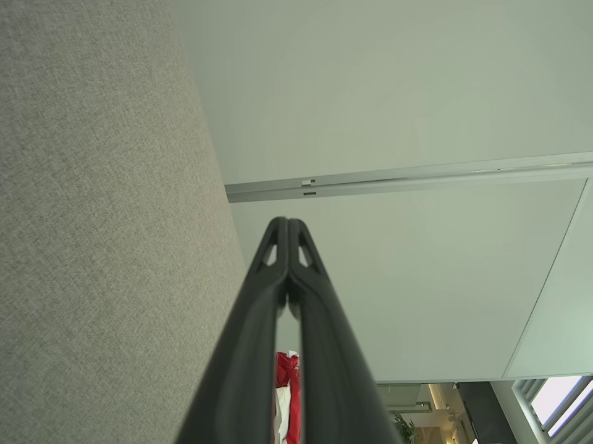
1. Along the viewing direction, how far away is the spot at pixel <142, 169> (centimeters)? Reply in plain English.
The camera is separated from the spot at pixel <142, 169> by 23 cm.
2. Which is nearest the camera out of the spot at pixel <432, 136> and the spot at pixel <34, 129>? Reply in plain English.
Of the spot at pixel <432, 136> and the spot at pixel <34, 129>, the lower depth value goes to the spot at pixel <34, 129>.
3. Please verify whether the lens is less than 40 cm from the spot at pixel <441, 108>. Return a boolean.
false
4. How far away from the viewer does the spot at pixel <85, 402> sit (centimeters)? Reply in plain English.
The spot at pixel <85, 402> has a depth from the camera of 17 cm.
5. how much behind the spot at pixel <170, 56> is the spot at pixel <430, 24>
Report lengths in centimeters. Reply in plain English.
Along the optical axis, the spot at pixel <430, 24> lies beyond the spot at pixel <170, 56> by 29 cm.
